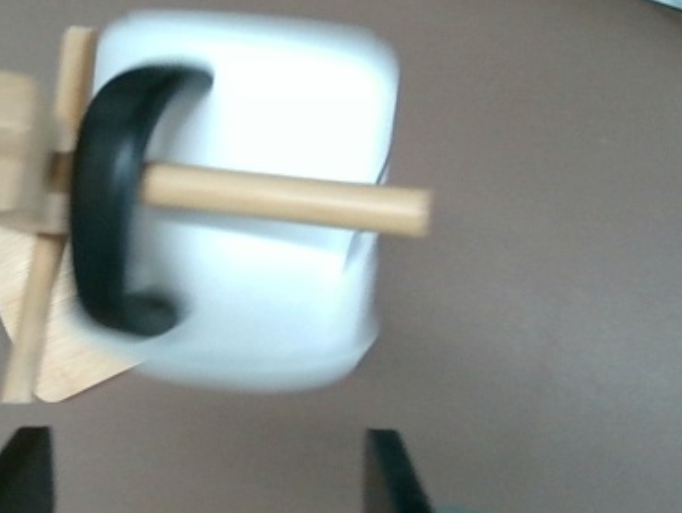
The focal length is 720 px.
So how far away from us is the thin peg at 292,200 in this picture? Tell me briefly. Roughly 0.144 meters from the viewpoint.
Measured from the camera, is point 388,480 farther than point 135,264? no
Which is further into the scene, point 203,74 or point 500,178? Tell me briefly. It's point 500,178.
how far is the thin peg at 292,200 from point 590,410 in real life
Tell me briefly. Roughly 0.431 meters in a straight line.
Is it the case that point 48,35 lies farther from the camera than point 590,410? no
